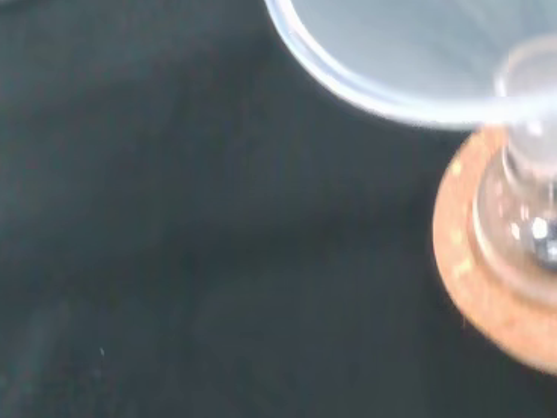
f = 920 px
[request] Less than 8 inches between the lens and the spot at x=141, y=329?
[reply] nope
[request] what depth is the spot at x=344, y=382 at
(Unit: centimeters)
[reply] About 30.1 centimeters from the camera.
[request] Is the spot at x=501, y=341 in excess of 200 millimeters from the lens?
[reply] yep
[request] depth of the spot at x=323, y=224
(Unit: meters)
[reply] Close to 0.323 meters.
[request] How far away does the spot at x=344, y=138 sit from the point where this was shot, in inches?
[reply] Around 13.0 inches.
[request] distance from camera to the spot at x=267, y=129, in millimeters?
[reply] That's 347 millimeters.
